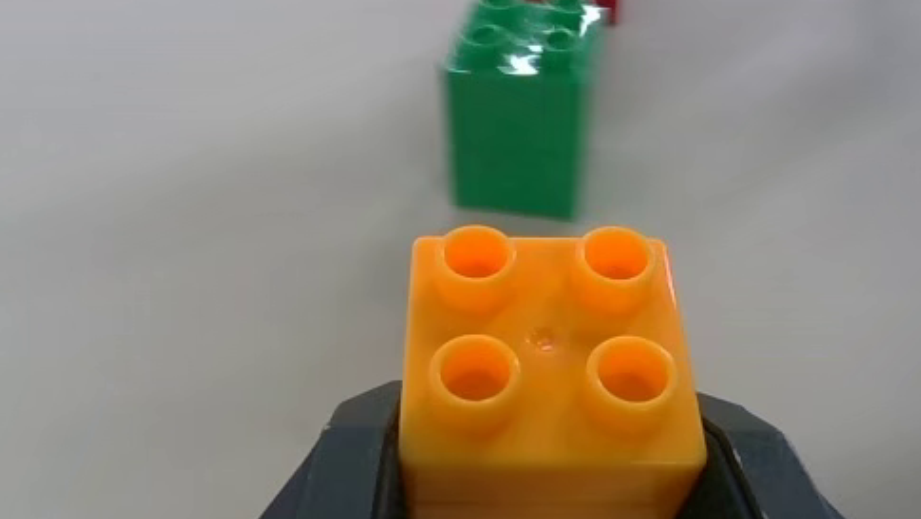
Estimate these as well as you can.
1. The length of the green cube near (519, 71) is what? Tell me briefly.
It measures roughly 5.0cm.
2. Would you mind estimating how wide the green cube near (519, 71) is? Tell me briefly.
Best guess: 3.2cm.
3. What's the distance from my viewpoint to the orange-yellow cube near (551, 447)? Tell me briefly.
8.0cm.
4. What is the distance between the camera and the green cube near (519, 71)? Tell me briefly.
I'd estimate 16.5cm.
